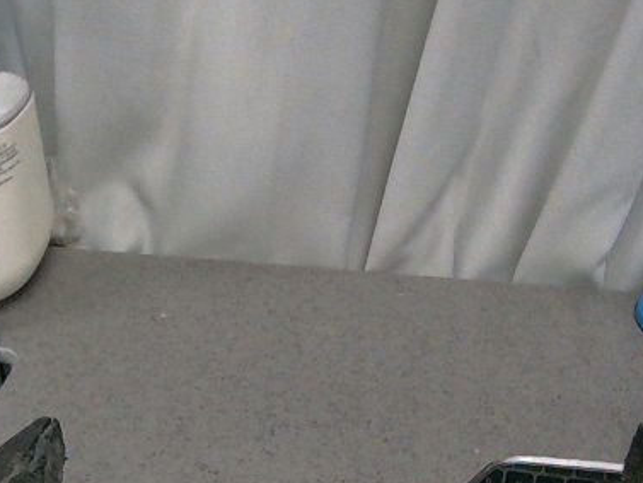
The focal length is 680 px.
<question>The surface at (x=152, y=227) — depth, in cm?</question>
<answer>73.2 cm, roughly.</answer>
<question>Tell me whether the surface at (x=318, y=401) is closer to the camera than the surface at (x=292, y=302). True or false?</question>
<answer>true</answer>
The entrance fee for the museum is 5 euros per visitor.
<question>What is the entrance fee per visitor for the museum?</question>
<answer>5 euros</answer>
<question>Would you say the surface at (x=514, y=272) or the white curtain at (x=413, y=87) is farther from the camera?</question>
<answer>Farther: the surface at (x=514, y=272)</answer>
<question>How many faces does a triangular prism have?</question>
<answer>Five faces</answer>
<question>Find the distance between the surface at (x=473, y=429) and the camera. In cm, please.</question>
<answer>Close to 52.3 cm.</answer>
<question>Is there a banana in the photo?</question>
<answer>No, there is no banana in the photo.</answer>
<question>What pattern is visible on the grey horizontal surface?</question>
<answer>The surface has a pattern of fine, darker speckles.</answer>
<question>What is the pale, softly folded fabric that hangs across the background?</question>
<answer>A curtain</answer>
